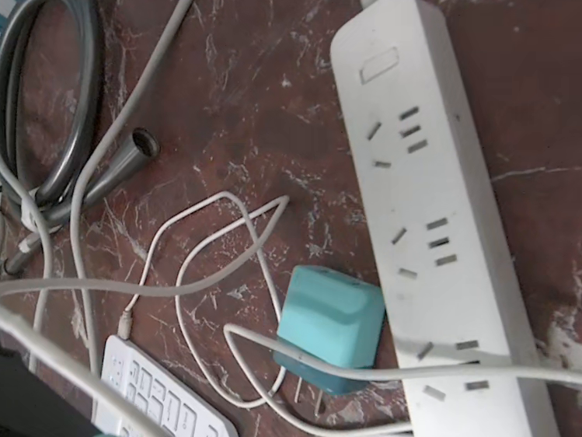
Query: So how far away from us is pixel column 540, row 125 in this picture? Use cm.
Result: around 20.5 centimetres
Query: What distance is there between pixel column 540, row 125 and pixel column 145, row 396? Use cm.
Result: around 28.0 centimetres
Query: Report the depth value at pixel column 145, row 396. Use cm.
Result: around 34.9 centimetres
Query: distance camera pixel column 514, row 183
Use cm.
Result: around 20.8 centimetres
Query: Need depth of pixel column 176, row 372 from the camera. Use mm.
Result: around 335 millimetres
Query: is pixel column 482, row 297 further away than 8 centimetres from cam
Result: yep
